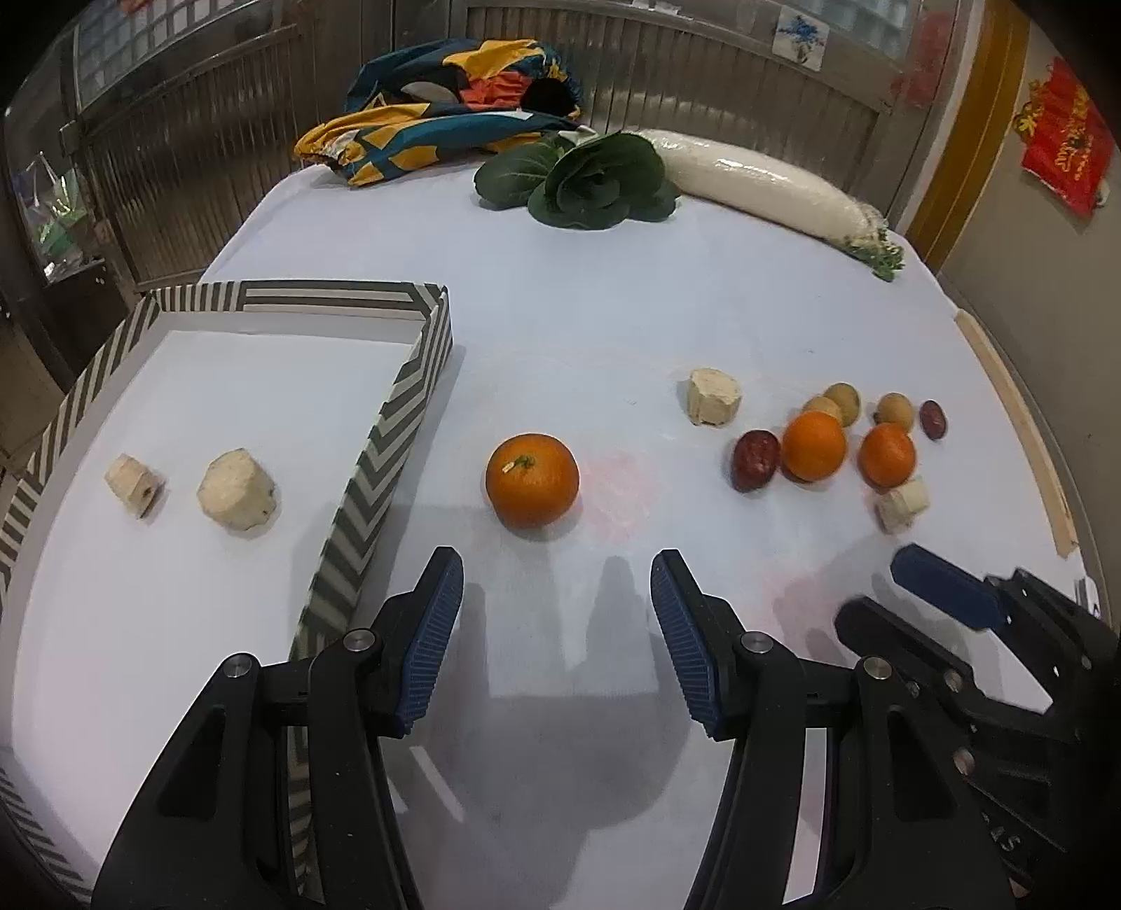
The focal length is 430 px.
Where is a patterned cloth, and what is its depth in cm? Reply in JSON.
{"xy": [449, 106], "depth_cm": 31.6}
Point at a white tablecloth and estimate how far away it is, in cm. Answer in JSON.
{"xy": [631, 302], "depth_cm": 24.0}
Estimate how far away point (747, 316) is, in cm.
24.9
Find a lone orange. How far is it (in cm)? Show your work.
Pixel: (533, 480)
Edges: (489, 501), (574, 459)
Size in the image = sqrt((574 - 489)^2 + (501 - 459)^2) = 95 px
Real size: about 3.2 cm
Distance from the camera = focal length * real size / size in the image = 430 * 3.2 / 95 = 14.5 cm
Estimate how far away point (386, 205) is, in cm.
30.2
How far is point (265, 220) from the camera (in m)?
0.300
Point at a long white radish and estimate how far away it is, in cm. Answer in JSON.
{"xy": [757, 179], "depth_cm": 32.1}
